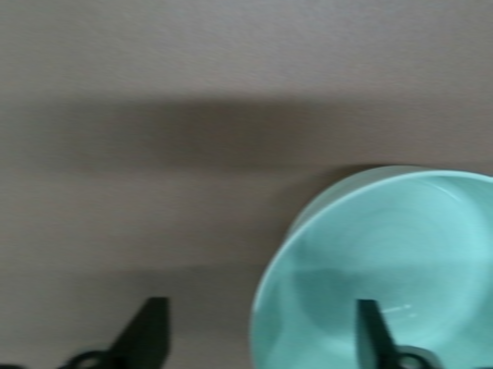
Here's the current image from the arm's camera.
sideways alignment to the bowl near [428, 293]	right by 0.076 metres
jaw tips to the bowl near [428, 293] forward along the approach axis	0.034 metres
